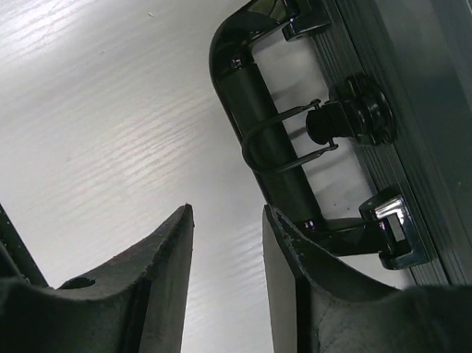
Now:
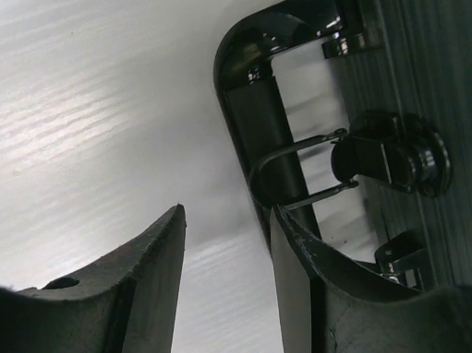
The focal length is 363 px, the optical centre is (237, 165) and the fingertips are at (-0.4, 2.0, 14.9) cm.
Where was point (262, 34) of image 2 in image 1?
[238, 30]
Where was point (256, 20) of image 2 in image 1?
[232, 21]
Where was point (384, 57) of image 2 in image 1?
[333, 31]
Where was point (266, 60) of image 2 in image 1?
[245, 50]
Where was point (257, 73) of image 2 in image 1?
[239, 62]
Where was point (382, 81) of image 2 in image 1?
[338, 52]
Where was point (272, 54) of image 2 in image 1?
[248, 45]
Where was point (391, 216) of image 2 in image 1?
[376, 173]
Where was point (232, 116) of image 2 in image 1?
[225, 100]
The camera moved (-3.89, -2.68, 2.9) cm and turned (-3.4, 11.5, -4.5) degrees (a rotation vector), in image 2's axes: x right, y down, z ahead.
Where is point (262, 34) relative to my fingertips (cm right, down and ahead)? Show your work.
Same point in image 1: (238, 30)
Lens distortion: small
With the camera's turn undone = (238, 30) rotated by (3.4, -11.5, 4.5) degrees = (175, 0)
Disparity in x = 175 - 262 = -87 px
Pixels from centre = 175 - 237 = -62 px
Depth = (focal length * move right - pixels from centre * move ahead) / disparity = (363 * (-3.89) - (-62) * 2.9) / (-87) = (-1412.07 - (-179.8)) / (-87) = -1232.27 / (-87) = 14.2 cm
Right of the camera = (x - centre x) * depth / focal length = (262 - 237) * 14.2 / 363 = 1.0 cm
Down from the camera = (y - centre y) * depth / focal length = (34 - 165) * 14.2 / 363 = -5.1 cm
Offset = (right, down, depth) - fingertips = (1.0, -5.1, 14.2) - (-0.4, 2.0, 14.9) = (1.4, -7.1, -0.7) cm
If I closed now, would that point be between the fingertips? no
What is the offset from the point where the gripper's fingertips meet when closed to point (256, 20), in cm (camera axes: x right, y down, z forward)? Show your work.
Same point in image 1: (232, 21)
Lens distortion: small
With the camera's turn undone = (232, 21) rotated by (3.4, -11.5, 4.5) degrees = (170, -11)
Disparity in x = 170 - 256 = -86 px
Pixels from centre = 170 - 237 = -67 px
Depth = (focal length * move right - pixels from centre * move ahead) / disparity = (363 * (-3.89) - (-67) * 2.9) / (-86) = (-1412.07 - (-194.3)) / (-86) = -1217.77 / (-86) = 14.2 cm
Right of the camera = (x - centre x) * depth / focal length = (256 - 237) * 14.2 / 363 = 0.7 cm
Down from the camera = (y - centre y) * depth / focal length = (20 - 165) * 14.2 / 363 = -5.7 cm
Offset = (right, down, depth) - fingertips = (0.7, -5.7, 14.2) - (-0.4, 2.0, 14.9) = (1.1, -7.7, -0.7) cm
If I closed now, would that point be between the fingertips? no
